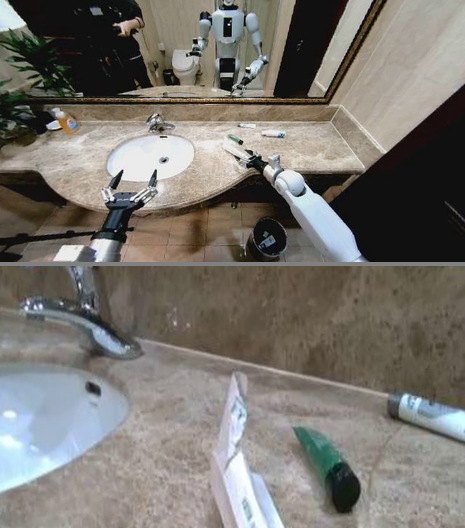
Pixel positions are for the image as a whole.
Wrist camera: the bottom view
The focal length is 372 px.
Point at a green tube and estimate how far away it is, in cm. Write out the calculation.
Position in the image: (322, 463)
Endpoints: (311, 429), (353, 507)
Apparent size = sqrt((353 - 311)**2 + (507 - 429)**2) = 89 px
Physical size ~ 7.6 cm
Distance = focal length * physical size / apparent size = 372 * 7.6 / 89 = 31.8 cm
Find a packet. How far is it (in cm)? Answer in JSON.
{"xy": [245, 502], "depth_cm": 22.7}
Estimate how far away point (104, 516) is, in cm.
29.1
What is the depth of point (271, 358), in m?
0.526
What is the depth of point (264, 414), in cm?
42.0
